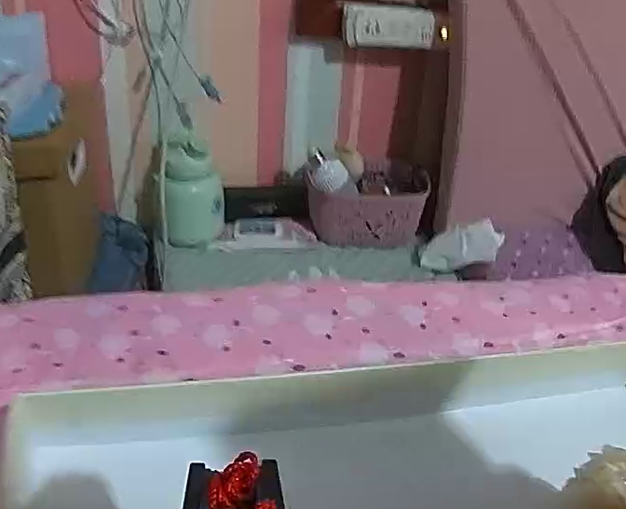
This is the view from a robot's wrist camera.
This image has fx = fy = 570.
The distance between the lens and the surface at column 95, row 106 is 33 inches.
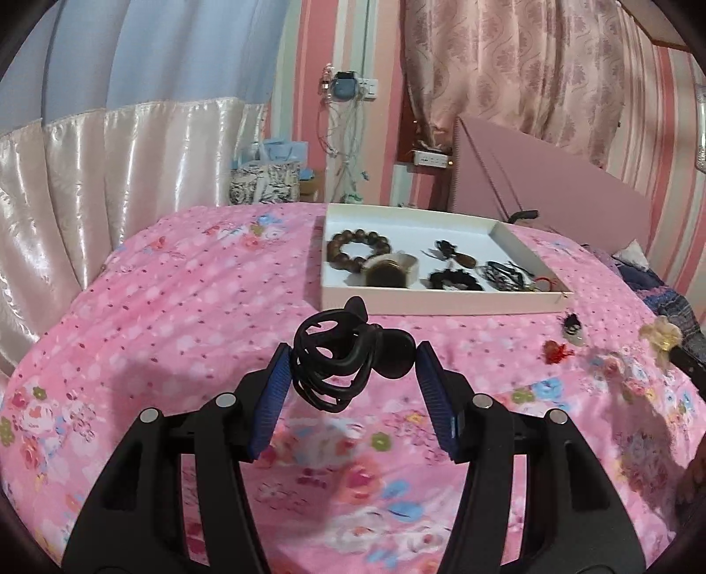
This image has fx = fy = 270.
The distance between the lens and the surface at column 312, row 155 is 42 inches.
